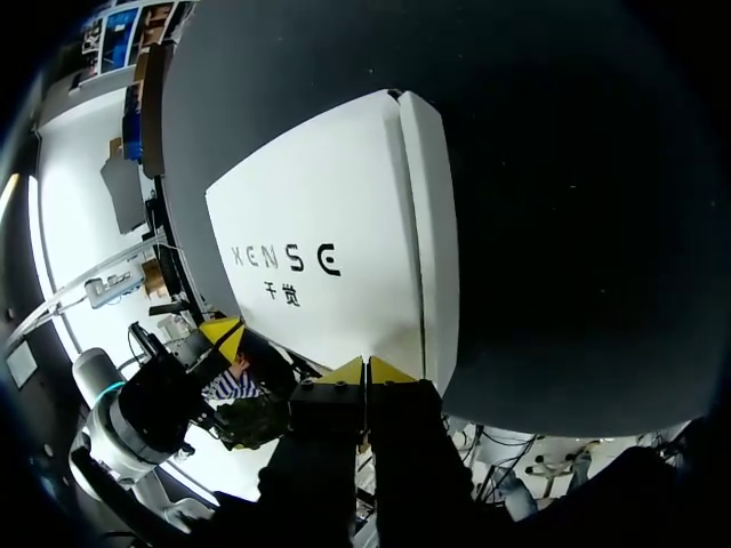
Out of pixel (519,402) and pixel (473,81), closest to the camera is pixel (473,81).
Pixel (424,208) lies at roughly 7.1 centimetres from the camera.
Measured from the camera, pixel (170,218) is 91.6 centimetres away.
